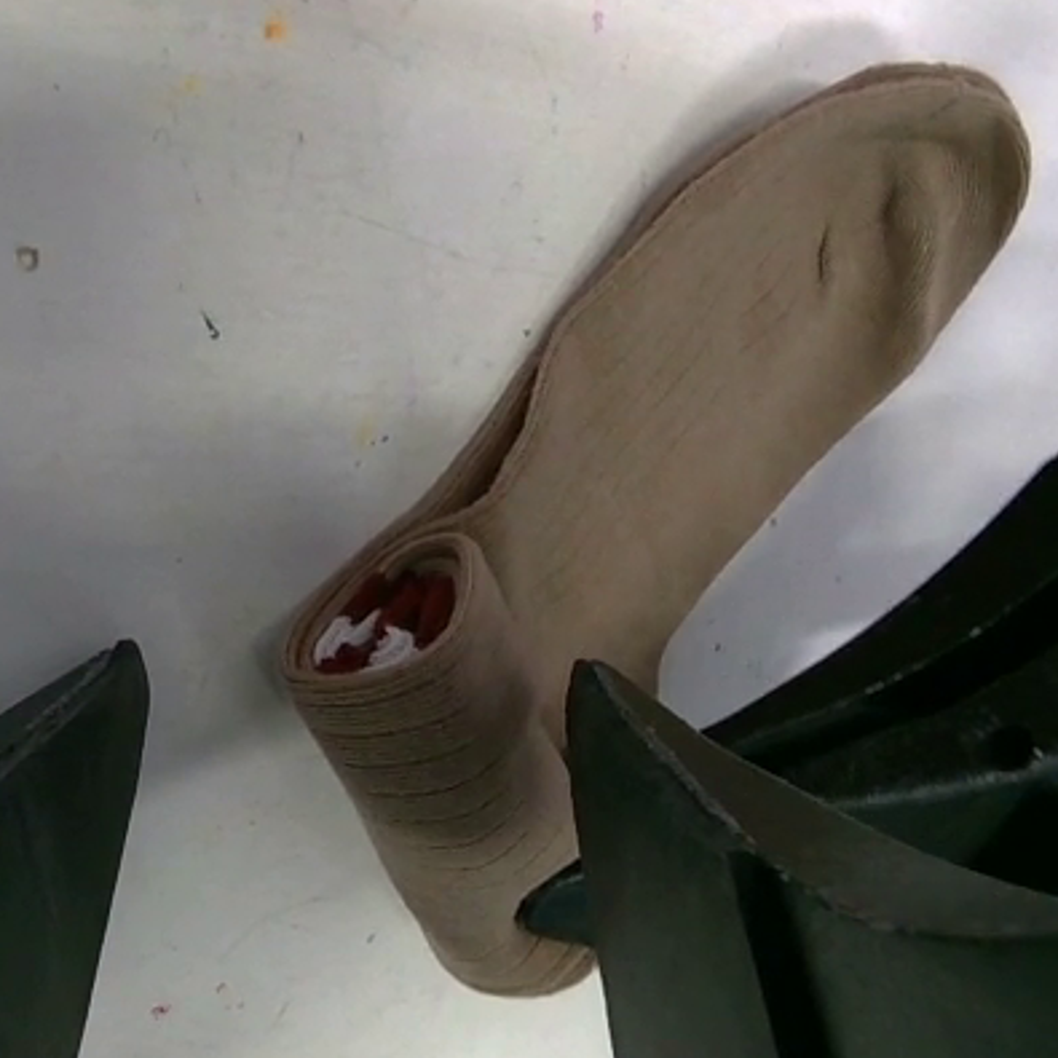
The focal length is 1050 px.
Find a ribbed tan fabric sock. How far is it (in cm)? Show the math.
Position in the image: (783, 293)
Edge pixels: (394, 876), (850, 79)
Size in pixels = √((850 − 394)² + (876 − 79)²) = 918 px
True size ≈ 16.6 cm
Depth = focal length × true size / size in pixels = 1050 × 16.6 / 918 = 19.0 cm
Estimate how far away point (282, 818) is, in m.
0.182
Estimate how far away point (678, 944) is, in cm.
9.3
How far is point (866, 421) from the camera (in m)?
0.252
